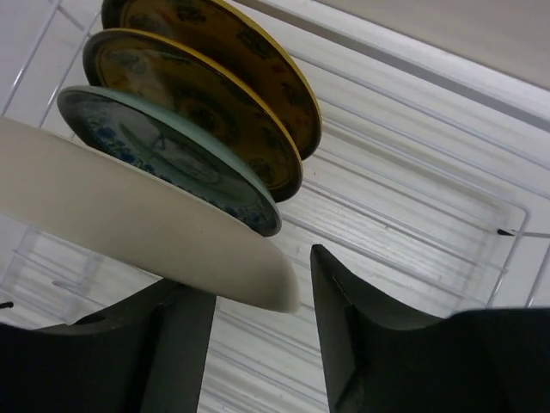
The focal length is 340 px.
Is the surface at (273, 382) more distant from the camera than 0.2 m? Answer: Yes.
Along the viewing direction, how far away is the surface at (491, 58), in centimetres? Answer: ~28.4 cm.
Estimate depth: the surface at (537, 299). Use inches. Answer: ~11.0 in.
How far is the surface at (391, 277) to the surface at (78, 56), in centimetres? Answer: ~33.7 cm.
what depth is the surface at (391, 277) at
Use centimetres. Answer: ~28.4 cm.
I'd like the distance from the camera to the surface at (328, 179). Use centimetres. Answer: ~29.0 cm.
